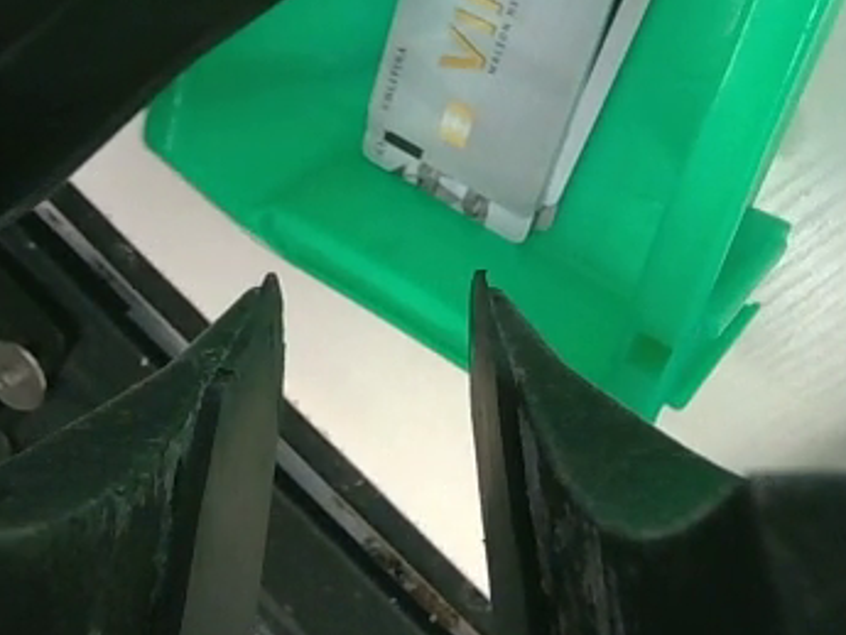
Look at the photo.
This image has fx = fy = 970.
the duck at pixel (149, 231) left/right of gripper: Duck not visible.
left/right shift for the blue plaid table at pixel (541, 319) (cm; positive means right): Can't see any blue plaid table.
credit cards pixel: (533, 11)
